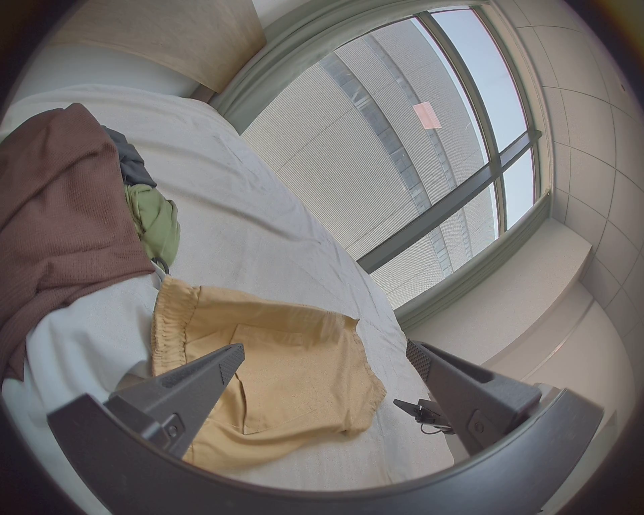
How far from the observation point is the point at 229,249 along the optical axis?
29.4 centimetres

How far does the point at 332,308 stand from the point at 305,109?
1.132m

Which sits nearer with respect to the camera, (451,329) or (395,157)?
(395,157)

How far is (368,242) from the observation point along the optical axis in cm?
142.9

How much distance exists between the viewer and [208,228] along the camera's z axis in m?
0.274

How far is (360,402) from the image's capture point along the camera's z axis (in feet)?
0.889

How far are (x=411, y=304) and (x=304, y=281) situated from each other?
1.658 m

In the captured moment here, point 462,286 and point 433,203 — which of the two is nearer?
point 433,203

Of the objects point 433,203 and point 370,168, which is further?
point 433,203

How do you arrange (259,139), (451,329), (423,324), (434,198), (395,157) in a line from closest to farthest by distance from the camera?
(259,139) → (395,157) → (434,198) → (451,329) → (423,324)

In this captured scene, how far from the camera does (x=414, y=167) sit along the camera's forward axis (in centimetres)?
113.1

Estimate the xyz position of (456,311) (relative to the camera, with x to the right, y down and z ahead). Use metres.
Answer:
(1.545, 0.611, 1.618)

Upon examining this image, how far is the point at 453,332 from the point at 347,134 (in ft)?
6.997

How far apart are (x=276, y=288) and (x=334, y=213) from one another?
3.281ft

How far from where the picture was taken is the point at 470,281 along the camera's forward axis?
156.6 centimetres

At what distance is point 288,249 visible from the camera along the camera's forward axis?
486mm

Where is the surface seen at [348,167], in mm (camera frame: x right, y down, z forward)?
(187, -616, 1092)

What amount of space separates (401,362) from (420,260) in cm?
105.7

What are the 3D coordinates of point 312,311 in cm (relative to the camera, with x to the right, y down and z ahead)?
(-1.2, 7.8, 24.4)

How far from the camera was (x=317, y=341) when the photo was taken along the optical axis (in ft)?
0.990

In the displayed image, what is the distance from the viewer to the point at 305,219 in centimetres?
85.6

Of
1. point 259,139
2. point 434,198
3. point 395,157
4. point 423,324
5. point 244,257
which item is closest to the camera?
point 244,257

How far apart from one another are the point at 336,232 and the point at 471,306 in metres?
1.753
